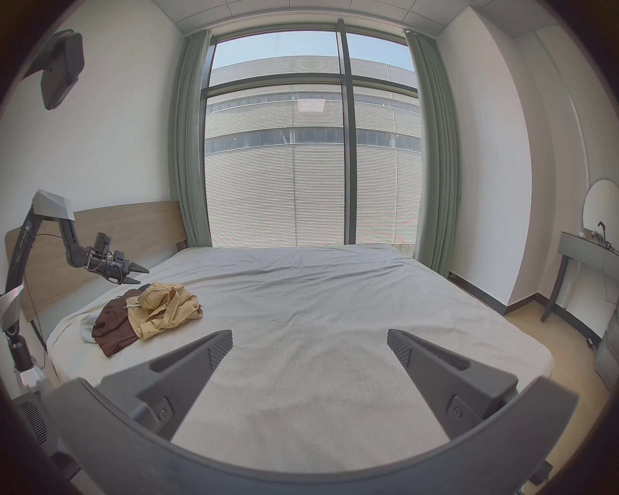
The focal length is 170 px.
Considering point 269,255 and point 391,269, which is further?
point 269,255

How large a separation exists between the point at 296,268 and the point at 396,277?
558 mm

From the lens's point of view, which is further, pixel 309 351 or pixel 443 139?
pixel 443 139

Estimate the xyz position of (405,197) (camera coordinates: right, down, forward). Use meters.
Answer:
(0.945, -0.484, 1.453)

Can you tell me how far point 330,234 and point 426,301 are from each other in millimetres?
1158

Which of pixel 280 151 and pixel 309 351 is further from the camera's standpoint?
pixel 280 151

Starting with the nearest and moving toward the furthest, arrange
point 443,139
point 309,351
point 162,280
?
point 309,351 → point 162,280 → point 443,139

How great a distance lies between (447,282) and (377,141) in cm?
131.4

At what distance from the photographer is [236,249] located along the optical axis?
141.3 cm

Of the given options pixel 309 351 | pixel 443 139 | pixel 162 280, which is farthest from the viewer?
pixel 443 139

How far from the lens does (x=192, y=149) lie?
46.41 inches

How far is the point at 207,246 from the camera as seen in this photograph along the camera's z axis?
148.4cm

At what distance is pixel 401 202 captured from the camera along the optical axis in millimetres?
1467

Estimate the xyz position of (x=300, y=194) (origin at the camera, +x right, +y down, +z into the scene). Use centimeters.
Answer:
(-7.5, -50.0, 153.0)

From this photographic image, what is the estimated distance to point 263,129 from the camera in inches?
53.22

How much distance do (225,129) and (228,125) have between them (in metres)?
0.05

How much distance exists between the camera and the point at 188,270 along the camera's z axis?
93.0 centimetres

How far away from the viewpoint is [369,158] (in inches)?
53.54

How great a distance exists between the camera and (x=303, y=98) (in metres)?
1.28

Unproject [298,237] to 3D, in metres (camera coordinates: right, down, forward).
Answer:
(-0.104, -0.103, 1.637)

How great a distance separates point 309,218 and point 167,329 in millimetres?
1378

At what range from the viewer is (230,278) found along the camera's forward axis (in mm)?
840

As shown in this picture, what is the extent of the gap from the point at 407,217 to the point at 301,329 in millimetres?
1533
